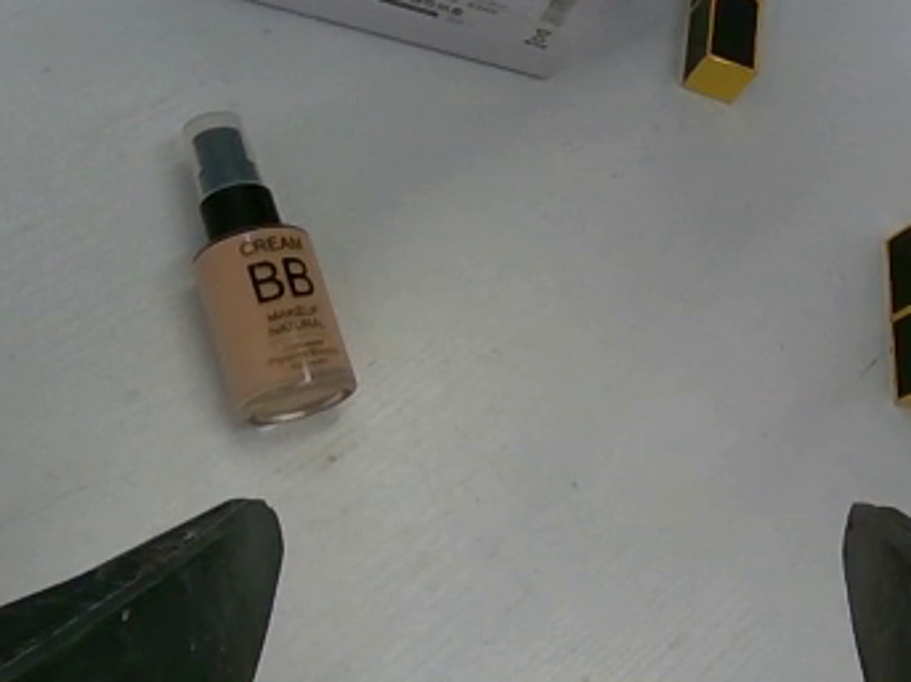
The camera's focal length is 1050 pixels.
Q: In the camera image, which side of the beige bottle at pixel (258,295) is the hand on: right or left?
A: right
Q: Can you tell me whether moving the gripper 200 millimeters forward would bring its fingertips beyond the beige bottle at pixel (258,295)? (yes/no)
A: yes
